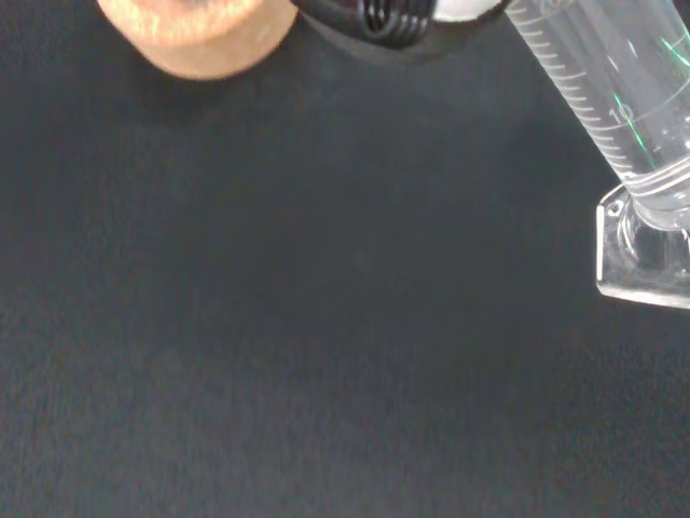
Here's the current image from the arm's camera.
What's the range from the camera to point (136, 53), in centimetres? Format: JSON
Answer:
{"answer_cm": 28.4}
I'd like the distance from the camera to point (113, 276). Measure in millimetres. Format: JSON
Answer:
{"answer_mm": 269}
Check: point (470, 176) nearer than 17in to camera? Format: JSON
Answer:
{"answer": true}
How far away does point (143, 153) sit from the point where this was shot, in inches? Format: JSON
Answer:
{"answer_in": 10.9}
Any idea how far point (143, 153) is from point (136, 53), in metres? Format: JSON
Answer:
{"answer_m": 0.045}
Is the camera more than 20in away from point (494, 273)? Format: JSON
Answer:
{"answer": false}
